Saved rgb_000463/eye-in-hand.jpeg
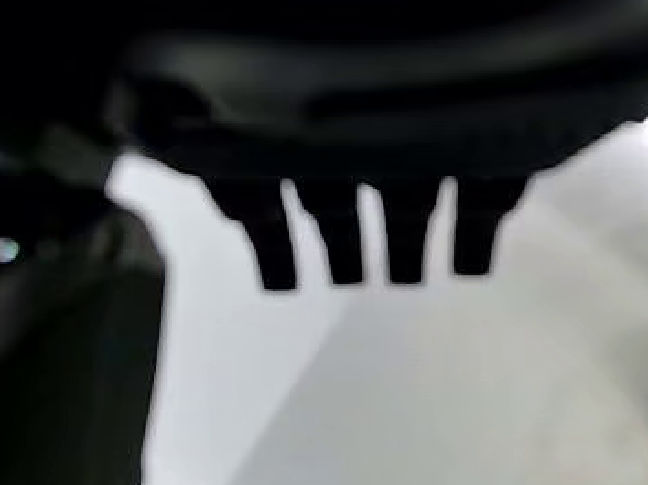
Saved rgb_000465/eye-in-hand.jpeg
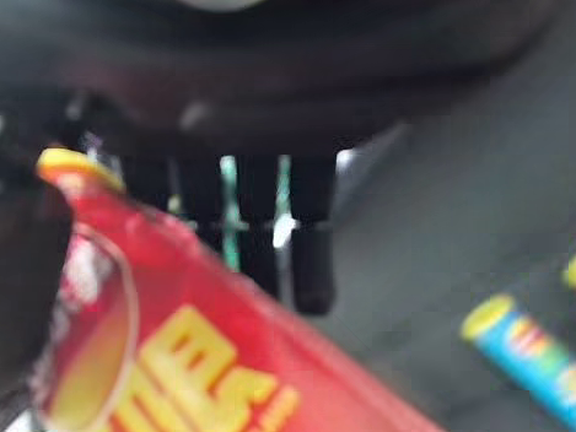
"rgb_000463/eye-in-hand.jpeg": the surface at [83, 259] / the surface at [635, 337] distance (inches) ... 6
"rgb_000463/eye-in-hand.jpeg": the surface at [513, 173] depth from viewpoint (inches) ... 3
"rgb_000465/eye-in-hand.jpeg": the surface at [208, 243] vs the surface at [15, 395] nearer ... surface at [15, 395]
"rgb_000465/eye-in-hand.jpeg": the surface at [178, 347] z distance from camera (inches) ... 3
